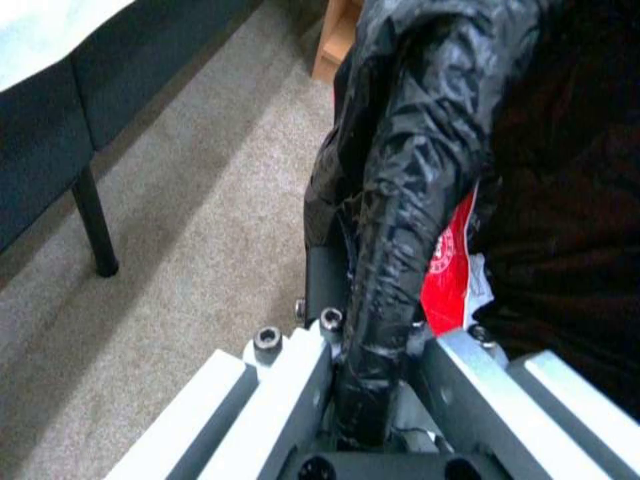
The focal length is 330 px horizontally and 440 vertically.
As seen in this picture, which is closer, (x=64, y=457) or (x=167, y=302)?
(x=64, y=457)

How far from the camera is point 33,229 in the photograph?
0.479 metres

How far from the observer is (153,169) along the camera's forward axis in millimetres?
591

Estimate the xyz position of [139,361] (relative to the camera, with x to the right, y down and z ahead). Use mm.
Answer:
(-245, 126, 443)

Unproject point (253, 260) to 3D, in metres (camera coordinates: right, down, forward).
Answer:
(-0.114, 0.029, 0.571)

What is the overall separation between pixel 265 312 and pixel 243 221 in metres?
0.142

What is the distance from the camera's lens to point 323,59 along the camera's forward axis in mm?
859

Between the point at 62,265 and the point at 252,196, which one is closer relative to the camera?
the point at 62,265

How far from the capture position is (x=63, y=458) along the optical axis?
374 millimetres

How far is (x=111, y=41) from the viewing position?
1.011 feet

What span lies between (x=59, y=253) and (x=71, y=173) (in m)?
0.216

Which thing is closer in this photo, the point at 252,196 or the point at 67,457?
the point at 67,457

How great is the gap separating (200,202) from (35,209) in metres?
0.301

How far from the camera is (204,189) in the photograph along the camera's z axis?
60.6cm

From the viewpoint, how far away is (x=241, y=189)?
63.4 centimetres

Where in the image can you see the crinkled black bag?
(414, 167)

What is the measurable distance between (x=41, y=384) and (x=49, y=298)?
0.300 feet

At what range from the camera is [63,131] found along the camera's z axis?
0.294m
